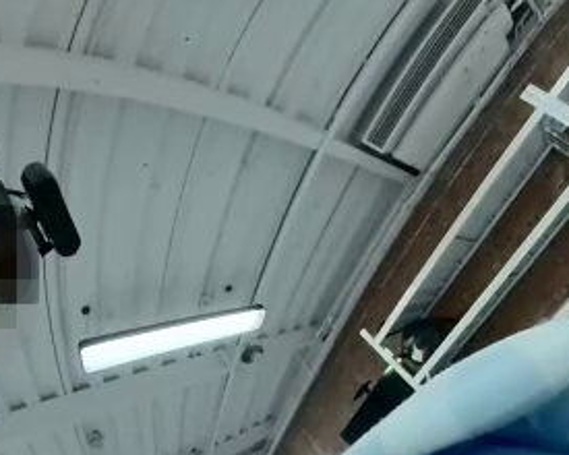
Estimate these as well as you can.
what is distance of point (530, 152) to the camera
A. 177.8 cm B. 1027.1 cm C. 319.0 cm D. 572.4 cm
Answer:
A. 177.8 cm
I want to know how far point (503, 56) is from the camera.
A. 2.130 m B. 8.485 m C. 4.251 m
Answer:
A. 2.130 m
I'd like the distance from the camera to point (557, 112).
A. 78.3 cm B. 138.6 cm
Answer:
B. 138.6 cm
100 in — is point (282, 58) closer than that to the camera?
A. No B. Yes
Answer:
B. Yes
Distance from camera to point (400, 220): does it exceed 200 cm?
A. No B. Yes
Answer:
B. Yes
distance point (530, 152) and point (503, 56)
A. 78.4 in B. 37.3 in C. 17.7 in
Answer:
B. 37.3 in
